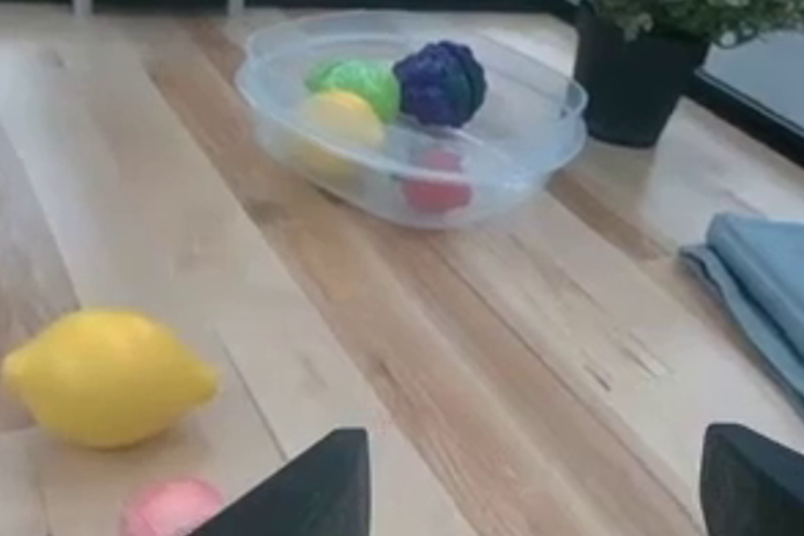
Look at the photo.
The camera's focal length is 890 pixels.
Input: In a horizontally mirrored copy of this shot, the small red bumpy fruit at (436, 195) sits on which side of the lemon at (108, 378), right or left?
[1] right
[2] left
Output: 2
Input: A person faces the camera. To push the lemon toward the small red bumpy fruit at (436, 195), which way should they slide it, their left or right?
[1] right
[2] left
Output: 2
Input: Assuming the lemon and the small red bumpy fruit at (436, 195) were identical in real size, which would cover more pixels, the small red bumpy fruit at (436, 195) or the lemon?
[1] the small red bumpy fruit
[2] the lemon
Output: 2
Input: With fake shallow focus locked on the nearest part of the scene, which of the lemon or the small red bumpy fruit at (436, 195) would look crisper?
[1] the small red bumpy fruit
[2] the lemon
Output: 2
